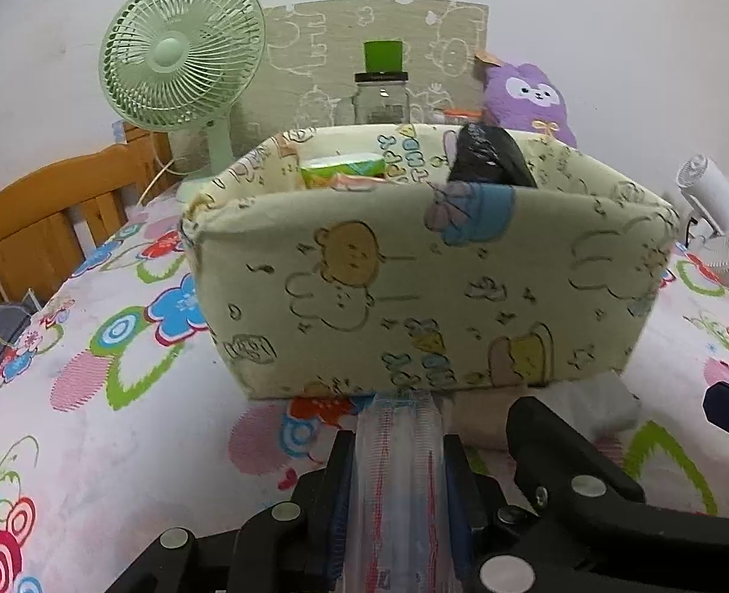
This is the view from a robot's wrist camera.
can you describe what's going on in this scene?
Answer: a black gripper is holding a clear plastic packet with red lines over a table with a colorful floral cloth. in front of it is a pale yellow bin printed with cartoon characters, with a few items inside. behind that you can see a green fan, a jar with a green top and a purple plush toy against a light wall.
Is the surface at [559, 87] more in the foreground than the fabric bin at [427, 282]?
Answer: No.
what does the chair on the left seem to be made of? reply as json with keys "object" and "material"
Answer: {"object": "chair", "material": "wood"}
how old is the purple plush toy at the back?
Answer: i can't tell how old the plush toy is from a photo.
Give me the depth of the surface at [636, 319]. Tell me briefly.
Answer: Around 135 mm.
